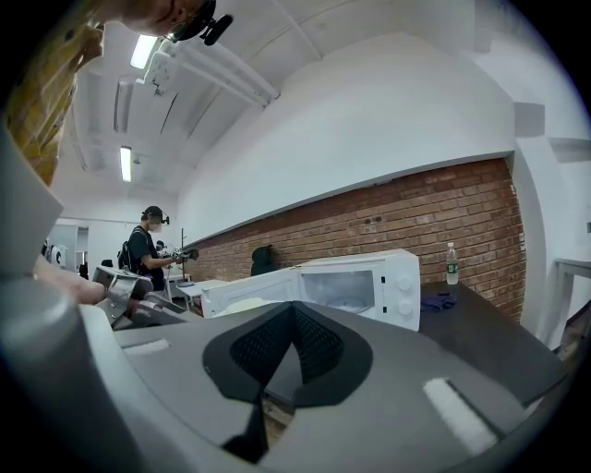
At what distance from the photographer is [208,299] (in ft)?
0.92

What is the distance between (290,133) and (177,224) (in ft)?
13.65

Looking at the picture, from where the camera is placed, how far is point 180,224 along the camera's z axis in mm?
3144

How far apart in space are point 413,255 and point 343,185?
2.045 feet

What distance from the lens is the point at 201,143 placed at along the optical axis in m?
2.05

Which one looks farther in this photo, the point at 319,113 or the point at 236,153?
the point at 236,153

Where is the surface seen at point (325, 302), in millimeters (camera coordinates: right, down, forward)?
(147, 336, 642)

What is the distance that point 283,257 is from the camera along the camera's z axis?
1258 mm

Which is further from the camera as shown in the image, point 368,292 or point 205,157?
point 205,157

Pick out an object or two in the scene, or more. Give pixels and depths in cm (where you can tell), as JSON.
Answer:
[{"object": "person", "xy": [148, 250]}, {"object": "microwave", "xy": [363, 281], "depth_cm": 67.6}, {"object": "plate", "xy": [242, 304]}]

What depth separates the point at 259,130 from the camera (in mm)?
1342

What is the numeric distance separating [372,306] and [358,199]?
0.69 m

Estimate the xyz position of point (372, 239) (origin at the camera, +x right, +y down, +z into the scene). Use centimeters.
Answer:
(50.3, 3.4, 84.5)

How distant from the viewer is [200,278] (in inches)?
98.51

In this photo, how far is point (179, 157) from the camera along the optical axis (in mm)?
2218

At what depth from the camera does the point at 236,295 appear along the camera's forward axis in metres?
0.34

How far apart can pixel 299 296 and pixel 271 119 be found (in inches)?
66.26

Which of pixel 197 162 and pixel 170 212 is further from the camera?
pixel 170 212
